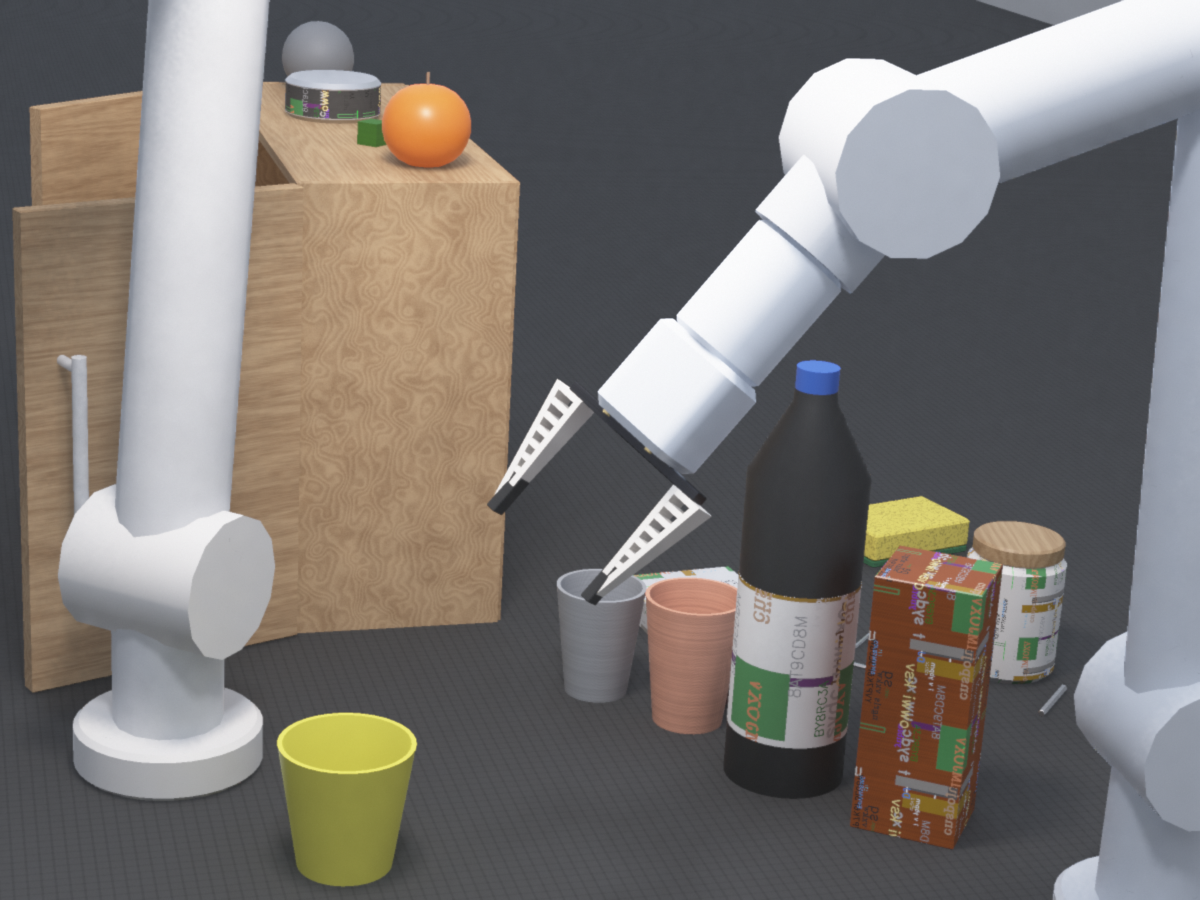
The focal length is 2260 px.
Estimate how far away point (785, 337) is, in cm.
124.7
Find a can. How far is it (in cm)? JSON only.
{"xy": [332, 96], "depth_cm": 198.7}
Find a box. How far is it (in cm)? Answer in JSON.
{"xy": [925, 695], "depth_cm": 154.4}
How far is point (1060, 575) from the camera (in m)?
1.827
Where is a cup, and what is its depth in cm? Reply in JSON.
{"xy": [598, 636], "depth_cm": 174.3}
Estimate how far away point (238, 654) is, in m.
1.818
